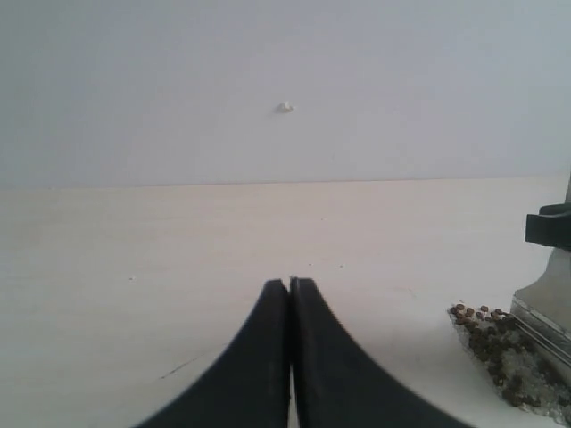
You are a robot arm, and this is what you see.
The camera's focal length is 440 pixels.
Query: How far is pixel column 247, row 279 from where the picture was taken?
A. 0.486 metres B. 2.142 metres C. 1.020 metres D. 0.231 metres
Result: A.
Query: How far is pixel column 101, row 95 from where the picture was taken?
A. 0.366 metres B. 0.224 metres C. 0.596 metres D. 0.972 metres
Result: C.
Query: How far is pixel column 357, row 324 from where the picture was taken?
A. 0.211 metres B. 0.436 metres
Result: B.
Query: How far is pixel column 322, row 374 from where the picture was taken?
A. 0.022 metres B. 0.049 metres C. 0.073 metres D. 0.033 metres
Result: C.
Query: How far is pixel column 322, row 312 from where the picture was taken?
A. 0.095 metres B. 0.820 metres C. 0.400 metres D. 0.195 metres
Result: A.
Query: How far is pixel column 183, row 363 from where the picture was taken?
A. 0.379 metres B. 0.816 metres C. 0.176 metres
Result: A.
